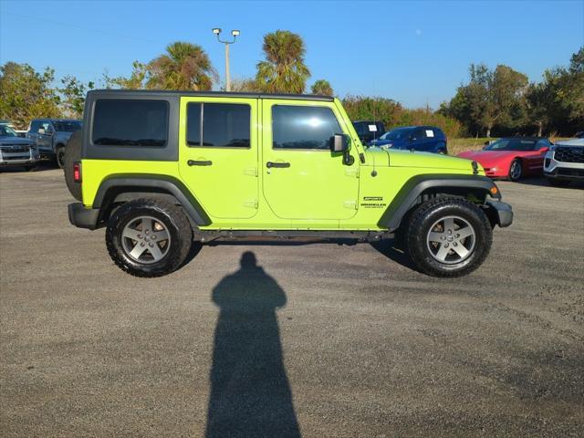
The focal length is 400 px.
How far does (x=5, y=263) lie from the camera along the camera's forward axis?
494 cm

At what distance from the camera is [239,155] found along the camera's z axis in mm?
4293

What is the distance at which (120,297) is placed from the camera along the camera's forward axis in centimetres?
395

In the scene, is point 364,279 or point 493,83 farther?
point 493,83

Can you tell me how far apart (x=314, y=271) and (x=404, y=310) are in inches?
51.2

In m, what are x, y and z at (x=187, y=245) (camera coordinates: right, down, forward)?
(-1.13, 0.28, 4.37)

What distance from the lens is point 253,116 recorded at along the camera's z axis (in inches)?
169

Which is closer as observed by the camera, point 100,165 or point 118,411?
point 118,411

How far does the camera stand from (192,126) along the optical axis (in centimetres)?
429

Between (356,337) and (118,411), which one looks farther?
(356,337)

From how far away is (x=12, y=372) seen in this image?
2.69 m

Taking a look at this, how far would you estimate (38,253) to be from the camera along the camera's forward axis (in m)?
5.34

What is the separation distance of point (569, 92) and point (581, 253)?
41.8 meters

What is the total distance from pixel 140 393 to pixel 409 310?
2.33 meters

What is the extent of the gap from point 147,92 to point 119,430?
10.9ft

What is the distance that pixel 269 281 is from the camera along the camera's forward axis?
14.3ft

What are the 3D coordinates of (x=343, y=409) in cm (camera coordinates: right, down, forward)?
(30, 111, 236)

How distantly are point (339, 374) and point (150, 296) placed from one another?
2.16m

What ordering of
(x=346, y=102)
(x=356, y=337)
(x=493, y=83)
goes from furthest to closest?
1. (x=493, y=83)
2. (x=346, y=102)
3. (x=356, y=337)

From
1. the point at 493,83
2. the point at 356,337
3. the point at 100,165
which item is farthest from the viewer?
the point at 493,83

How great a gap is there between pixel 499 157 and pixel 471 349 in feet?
37.1

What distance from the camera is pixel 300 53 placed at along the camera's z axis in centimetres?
2730

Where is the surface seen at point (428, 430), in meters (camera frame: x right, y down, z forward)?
(0.74, 1.15, 2.20)
